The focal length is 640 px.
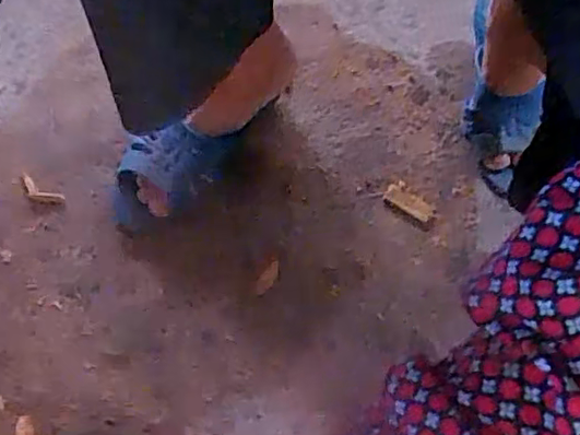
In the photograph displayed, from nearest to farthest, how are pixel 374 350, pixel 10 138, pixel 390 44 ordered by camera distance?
pixel 374 350 < pixel 10 138 < pixel 390 44

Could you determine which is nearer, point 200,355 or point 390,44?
point 200,355

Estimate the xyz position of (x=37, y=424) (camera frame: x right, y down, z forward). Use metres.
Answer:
(-0.195, 0.160, 0.488)

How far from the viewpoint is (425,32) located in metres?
0.707

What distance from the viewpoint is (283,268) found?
571 mm

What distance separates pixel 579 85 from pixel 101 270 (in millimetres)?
396

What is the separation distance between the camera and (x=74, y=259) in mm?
563

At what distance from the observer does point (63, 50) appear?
659mm

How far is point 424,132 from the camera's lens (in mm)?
647

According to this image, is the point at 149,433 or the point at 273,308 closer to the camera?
the point at 149,433

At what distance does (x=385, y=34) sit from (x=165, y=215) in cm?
32.0

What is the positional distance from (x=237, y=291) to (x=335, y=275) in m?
0.088

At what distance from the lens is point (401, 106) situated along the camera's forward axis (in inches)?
26.09

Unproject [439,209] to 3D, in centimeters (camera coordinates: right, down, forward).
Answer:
(13.8, -0.8, 60.4)

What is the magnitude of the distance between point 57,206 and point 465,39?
1.493 feet

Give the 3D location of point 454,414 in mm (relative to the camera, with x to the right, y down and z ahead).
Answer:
(68, 82, 272)

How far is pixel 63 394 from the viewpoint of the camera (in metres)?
0.504

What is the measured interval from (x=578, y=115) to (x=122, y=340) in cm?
37.6

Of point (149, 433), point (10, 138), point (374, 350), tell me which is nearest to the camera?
point (149, 433)

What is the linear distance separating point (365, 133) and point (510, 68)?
0.473ft

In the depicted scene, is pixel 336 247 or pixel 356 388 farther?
pixel 336 247

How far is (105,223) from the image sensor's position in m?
0.578

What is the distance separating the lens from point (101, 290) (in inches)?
21.54
